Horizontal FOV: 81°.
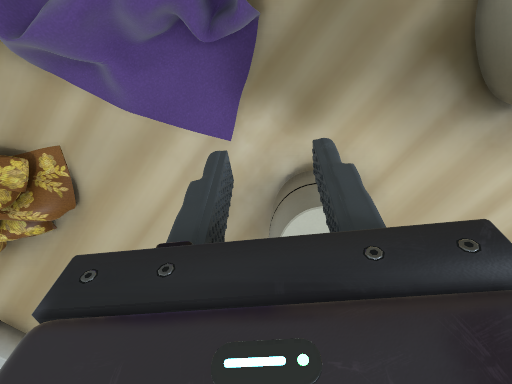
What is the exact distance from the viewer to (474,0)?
239 mm

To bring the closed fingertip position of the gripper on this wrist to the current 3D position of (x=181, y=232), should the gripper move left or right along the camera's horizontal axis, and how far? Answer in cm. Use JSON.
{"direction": "left", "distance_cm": 3.5}

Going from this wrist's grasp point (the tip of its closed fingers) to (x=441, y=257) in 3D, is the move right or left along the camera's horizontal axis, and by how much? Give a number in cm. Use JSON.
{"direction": "right", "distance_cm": 3.2}

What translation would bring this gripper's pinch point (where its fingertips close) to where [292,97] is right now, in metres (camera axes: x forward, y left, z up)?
(0.114, -0.026, 0.071)

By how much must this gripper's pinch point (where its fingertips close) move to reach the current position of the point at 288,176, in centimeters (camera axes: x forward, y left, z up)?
(14.5, -2.5, -0.1)

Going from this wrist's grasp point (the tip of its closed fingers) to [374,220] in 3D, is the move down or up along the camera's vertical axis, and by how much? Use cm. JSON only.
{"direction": "down", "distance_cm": 2.6}

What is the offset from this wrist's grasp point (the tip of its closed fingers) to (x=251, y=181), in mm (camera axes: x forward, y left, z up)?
(149, 13, -6)

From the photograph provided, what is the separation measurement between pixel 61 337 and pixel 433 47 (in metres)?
0.31

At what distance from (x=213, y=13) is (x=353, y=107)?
0.478 ft

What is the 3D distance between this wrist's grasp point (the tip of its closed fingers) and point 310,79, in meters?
0.14

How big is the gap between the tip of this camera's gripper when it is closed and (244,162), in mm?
144

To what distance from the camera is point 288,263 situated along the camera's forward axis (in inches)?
2.77

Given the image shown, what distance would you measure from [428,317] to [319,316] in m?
0.02

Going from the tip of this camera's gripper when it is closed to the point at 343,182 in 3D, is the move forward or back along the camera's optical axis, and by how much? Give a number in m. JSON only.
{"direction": "back", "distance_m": 0.046}

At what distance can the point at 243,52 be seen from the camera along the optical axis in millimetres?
263

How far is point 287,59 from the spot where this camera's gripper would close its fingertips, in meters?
0.14

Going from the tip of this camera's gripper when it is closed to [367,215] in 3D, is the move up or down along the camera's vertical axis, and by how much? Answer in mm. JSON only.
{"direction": "down", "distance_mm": 25}

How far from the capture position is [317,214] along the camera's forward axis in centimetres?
23.9

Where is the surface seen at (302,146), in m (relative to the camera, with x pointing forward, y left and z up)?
(0.294, -0.046, 0.045)

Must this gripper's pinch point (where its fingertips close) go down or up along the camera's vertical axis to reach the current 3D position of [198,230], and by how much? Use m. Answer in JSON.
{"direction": "down", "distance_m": 0.031}
